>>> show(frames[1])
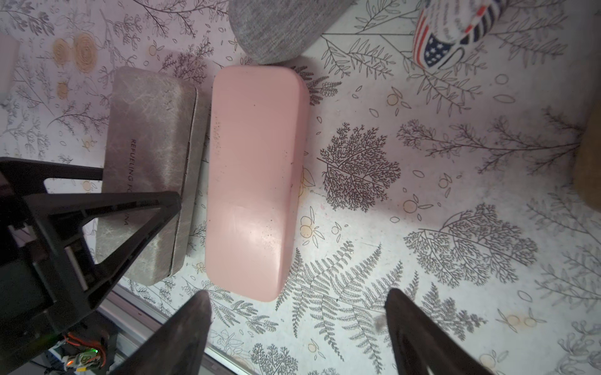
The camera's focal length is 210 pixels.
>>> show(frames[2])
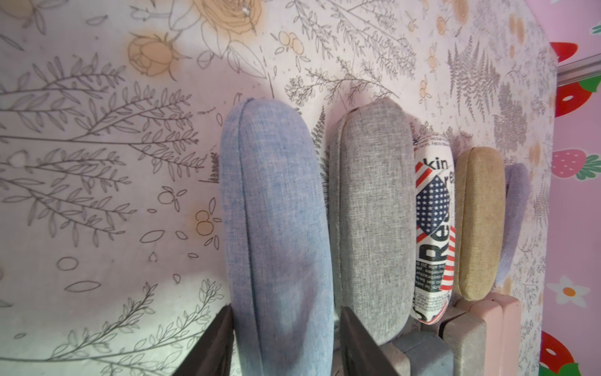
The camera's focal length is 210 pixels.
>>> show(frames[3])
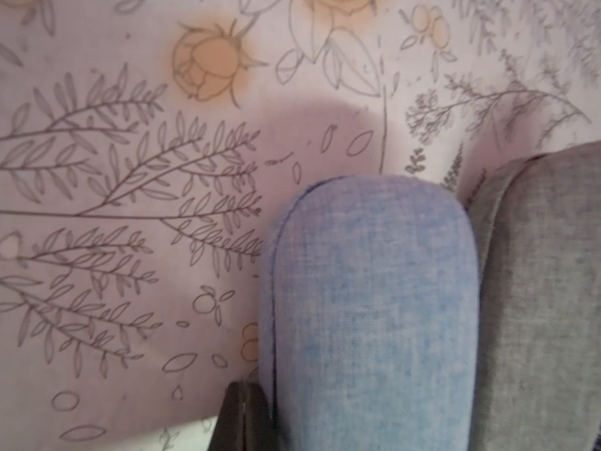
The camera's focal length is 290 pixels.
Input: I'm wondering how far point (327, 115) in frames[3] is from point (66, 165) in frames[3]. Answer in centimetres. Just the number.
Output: 7.8
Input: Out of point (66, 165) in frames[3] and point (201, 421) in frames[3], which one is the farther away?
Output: point (201, 421) in frames[3]
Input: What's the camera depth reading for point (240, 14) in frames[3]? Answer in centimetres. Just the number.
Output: 8.0
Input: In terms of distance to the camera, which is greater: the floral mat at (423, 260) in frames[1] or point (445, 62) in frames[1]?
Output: floral mat at (423, 260) in frames[1]
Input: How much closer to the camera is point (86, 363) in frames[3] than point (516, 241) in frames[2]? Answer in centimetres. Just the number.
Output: 19.4
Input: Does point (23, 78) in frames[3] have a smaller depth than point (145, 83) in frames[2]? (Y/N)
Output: Y
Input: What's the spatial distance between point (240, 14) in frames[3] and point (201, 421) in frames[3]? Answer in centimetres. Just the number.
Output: 11.9
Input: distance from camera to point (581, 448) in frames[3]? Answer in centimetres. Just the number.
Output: 13.0
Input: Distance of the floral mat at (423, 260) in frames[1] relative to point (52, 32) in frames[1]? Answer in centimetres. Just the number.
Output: 43.1
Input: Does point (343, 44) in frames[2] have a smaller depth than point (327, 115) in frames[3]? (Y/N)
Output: N
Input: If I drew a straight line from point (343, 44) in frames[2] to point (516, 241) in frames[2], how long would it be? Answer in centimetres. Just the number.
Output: 31.0
